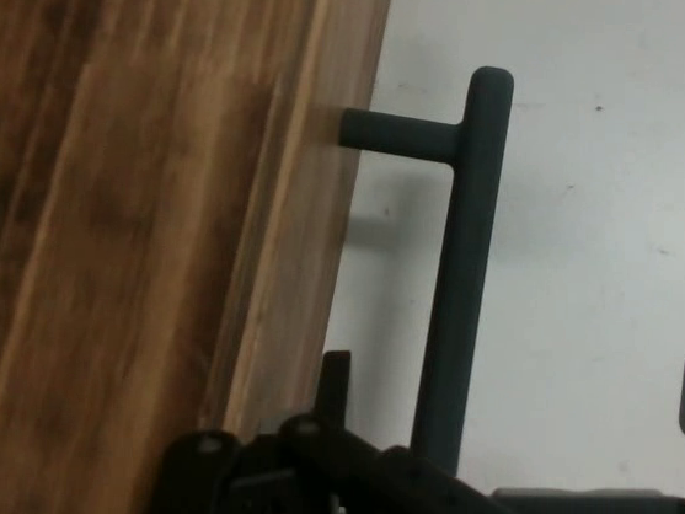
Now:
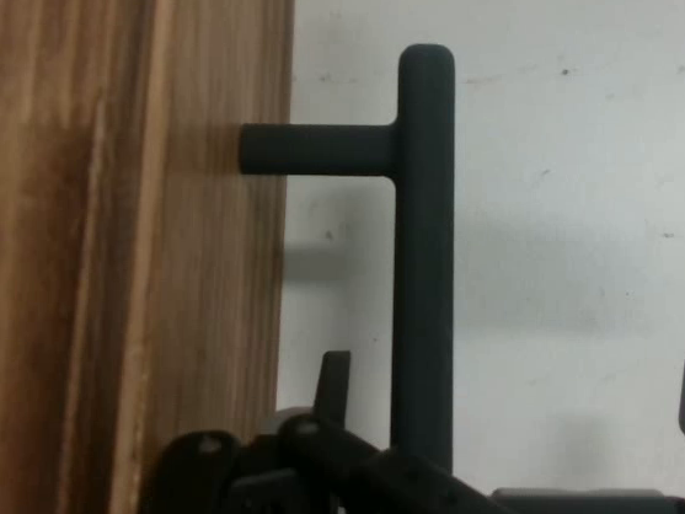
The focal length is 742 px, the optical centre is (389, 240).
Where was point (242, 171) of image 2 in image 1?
[340, 143]
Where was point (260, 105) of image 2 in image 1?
[357, 96]
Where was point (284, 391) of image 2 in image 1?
[333, 331]
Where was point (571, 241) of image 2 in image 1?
[585, 246]
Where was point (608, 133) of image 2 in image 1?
[628, 163]
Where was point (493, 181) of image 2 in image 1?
[528, 188]
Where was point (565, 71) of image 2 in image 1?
[598, 108]
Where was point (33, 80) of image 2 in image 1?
[237, 49]
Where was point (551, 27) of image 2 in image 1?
[594, 70]
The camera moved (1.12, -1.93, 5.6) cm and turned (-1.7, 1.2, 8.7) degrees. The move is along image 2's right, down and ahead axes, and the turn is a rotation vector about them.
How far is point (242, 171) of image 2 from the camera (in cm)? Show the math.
Same point in image 1: (340, 143)
Lens distortion: small
With the camera's turn undone = (340, 143) rotated by (1.7, -1.2, -8.7) degrees = (308, 130)
Parallax in x = 308 - 242 = 66 px
Pixels from centre = 308 - 389 = -81 px
Depth = (focal length * move right - pixels from centre * move ahead) / parallax = (742 * 1.12 - (-81) * 5.6) / 66 = (831.04 - (-453.6)) / 66 = 1284.64 / 66 = 19.5 cm
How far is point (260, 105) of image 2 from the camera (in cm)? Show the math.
Same point in image 1: (357, 96)
Lens distortion: small
With the camera's turn undone = (357, 96) rotated by (1.7, -1.2, -8.7) degrees = (318, 81)
Parallax in x = 318 - 260 = 58 px
Pixels from centre = 318 - 389 = -71 px
Depth = (focal length * move right - pixels from centre * move ahead) / parallax = (742 * 1.12 - (-71) * 5.6) / 58 = (831.04 - (-397.6)) / 58 = 1228.64 / 58 = 21.2 cm
